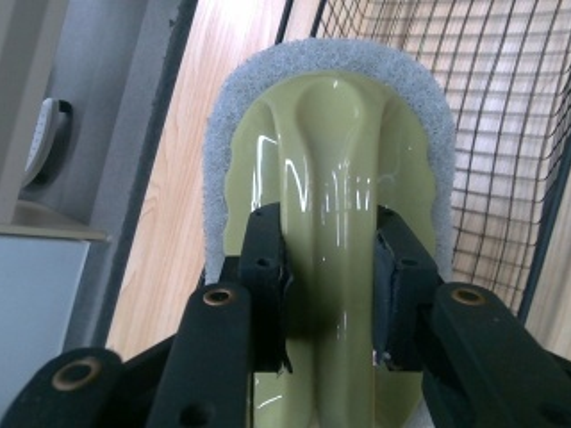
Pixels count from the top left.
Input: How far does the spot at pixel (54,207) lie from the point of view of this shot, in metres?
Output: approx. 1.658 m
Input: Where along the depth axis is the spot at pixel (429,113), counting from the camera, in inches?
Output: approx. 4.1 in
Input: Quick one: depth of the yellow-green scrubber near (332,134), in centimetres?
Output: approx. 8.9 cm
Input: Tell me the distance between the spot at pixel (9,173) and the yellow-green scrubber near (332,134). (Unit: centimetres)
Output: approx. 134.3 cm
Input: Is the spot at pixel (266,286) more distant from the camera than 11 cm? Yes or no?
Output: no
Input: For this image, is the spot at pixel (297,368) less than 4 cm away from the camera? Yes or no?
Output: no
